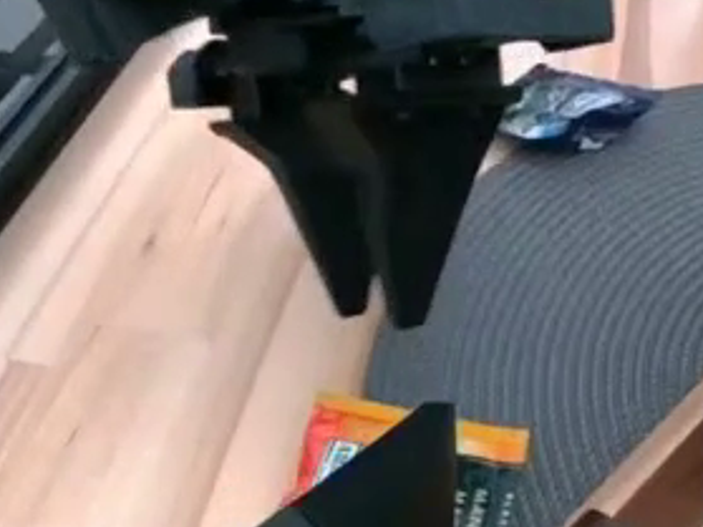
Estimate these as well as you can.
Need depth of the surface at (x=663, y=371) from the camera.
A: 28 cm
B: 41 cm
A
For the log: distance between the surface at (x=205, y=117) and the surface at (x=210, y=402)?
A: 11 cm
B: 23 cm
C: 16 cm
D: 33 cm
C
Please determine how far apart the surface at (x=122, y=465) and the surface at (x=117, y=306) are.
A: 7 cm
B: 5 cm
A
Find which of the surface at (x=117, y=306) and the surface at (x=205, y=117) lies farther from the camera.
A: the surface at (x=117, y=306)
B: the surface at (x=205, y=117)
B
